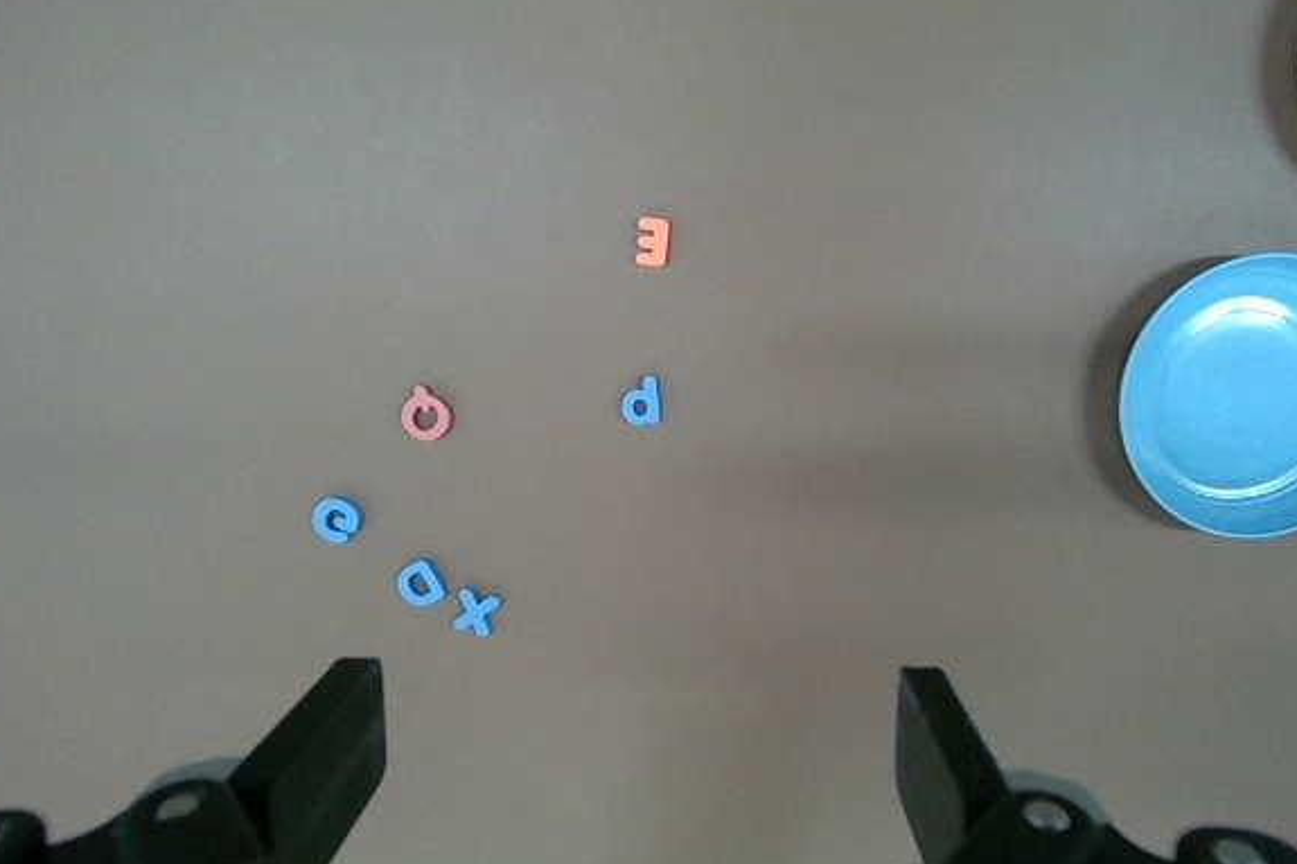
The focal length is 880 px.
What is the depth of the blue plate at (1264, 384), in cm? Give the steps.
Real size ≈ 19.7 cm
Edges: (1264, 256), (1264, 535)
Apparent size = 535 − 256 = 279 px
Distance from the camera = focal length × real size ÷ apparent size = 880 × 19.7 ÷ 279 = 62.1 cm
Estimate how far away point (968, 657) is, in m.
0.647
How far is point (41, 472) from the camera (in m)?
0.618
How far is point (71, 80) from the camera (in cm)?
57.8
